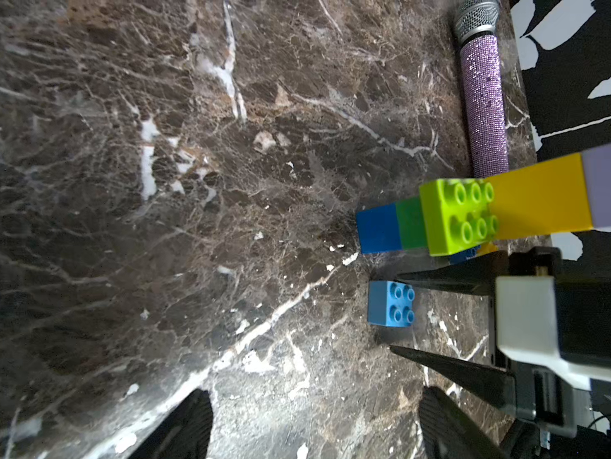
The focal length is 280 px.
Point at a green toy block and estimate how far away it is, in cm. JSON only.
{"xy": [460, 223], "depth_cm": 12.7}
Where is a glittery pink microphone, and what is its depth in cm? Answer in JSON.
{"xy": [488, 64], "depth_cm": 34.1}
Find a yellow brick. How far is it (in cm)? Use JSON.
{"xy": [540, 204], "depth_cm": 13.1}
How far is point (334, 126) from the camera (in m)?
0.224
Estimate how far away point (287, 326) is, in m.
0.179
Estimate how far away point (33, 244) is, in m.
0.113
